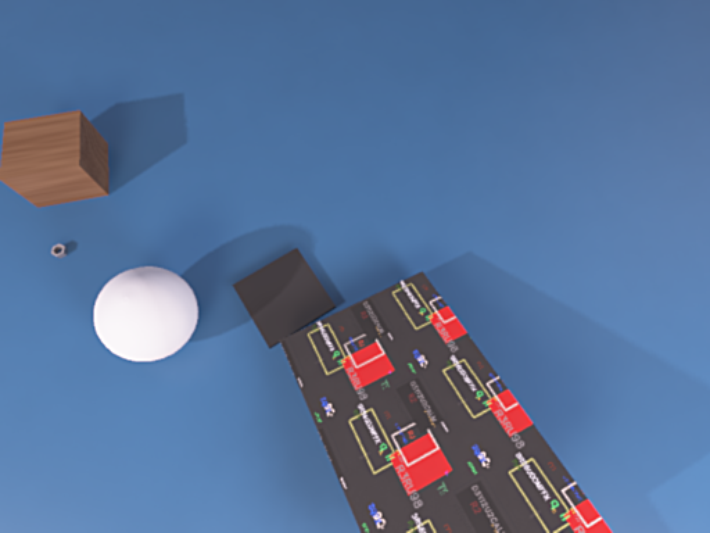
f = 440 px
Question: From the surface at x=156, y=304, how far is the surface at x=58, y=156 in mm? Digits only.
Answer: 161

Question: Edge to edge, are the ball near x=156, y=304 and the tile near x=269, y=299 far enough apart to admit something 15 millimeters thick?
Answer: yes

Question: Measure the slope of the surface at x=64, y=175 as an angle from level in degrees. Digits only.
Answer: 88

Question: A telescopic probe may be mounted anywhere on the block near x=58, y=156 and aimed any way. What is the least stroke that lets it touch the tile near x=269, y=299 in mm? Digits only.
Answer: 142

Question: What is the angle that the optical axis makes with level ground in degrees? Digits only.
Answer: 69

